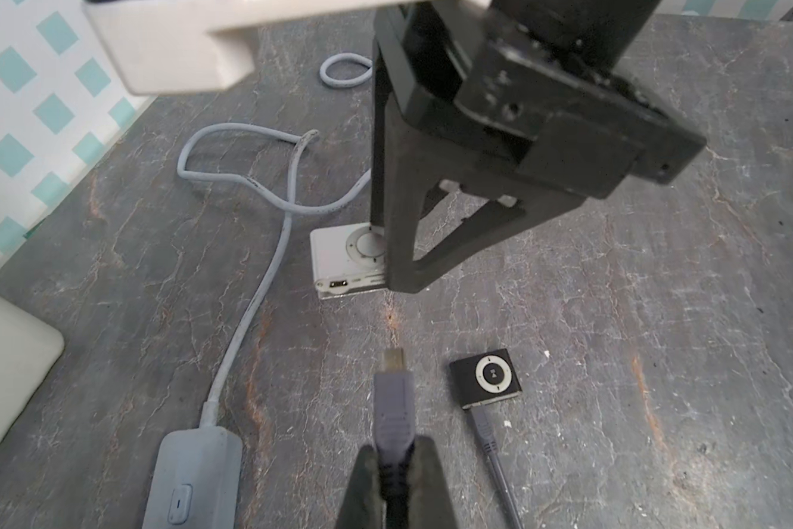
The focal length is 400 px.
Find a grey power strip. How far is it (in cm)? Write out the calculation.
Position in the image: (190, 512)
Edges: (145, 512), (234, 523)
Apparent size = √((234 - 145)² + (523 - 512)²) = 90 px
Physical size ≈ 5.0 cm
Distance from the camera = focal length · physical size / apparent size = 400 · 5.0 / 90 = 22.2 cm
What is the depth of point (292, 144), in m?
0.42
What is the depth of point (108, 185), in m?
0.42
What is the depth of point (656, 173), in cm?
10.1
